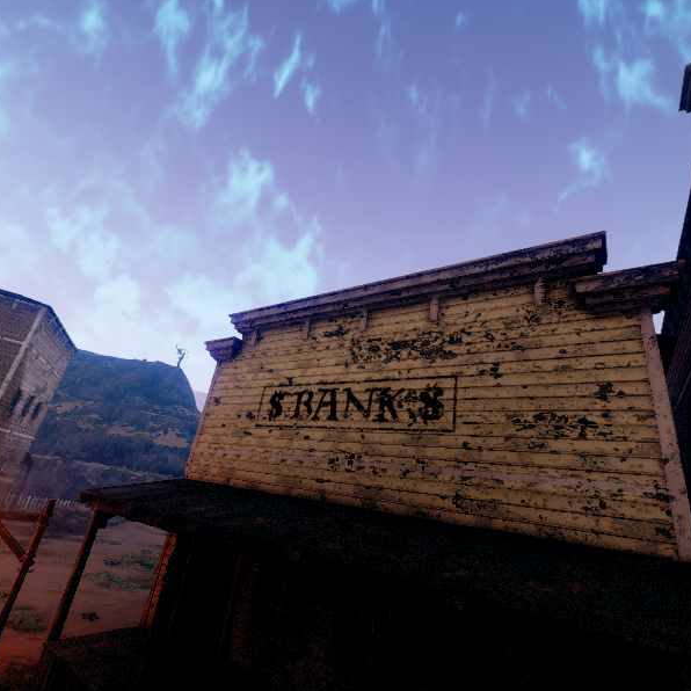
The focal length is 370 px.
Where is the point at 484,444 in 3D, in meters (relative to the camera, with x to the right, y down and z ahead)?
(2.26, 1.62, 6.04)

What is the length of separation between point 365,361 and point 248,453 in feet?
12.0

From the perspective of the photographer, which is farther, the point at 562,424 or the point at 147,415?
the point at 147,415

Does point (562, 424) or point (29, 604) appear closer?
point (562, 424)

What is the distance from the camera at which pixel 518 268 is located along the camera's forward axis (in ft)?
22.1

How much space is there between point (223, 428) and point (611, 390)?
847 cm

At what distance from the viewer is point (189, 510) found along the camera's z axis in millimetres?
6274

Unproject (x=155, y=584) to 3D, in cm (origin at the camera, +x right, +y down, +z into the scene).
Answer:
(-453, 573, 878)

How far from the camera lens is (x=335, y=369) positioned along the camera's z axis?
8.44 m

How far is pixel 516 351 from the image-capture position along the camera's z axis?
6377 millimetres

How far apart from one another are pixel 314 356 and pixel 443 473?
4.11 metres

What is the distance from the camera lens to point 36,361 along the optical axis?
1993 centimetres

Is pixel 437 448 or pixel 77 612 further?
pixel 77 612

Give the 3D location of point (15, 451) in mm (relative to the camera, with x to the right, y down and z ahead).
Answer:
(-18930, 6098, 21135)

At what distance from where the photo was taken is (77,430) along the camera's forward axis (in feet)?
127

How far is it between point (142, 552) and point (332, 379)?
19401mm

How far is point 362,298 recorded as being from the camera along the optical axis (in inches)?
338

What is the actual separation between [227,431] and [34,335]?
622 inches

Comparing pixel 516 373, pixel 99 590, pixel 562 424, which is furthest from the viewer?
pixel 99 590

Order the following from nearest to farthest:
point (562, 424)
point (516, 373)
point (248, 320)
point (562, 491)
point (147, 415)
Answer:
point (562, 491), point (562, 424), point (516, 373), point (248, 320), point (147, 415)

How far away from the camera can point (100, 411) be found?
4601 cm

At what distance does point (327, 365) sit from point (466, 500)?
4122 mm

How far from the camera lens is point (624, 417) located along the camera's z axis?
204 inches
